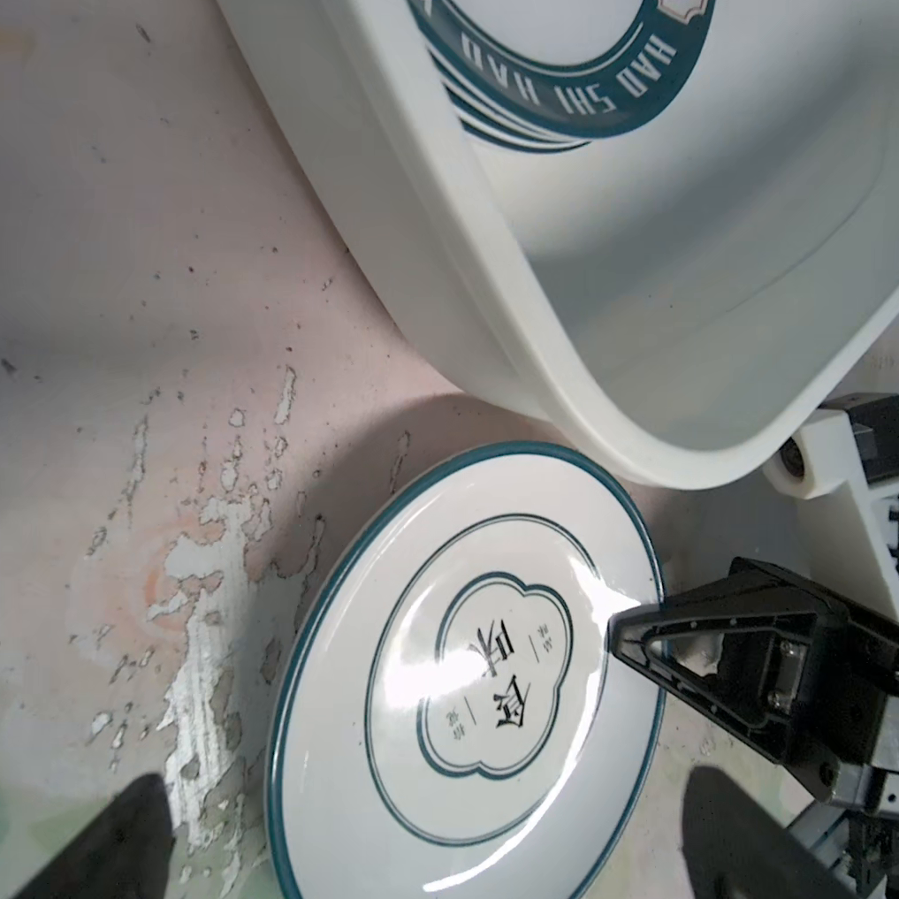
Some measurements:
<question>my fingertips and the plate at (467,729), less than 0.099 m apart?
a: Yes
b: No</question>
<answer>b: No</answer>
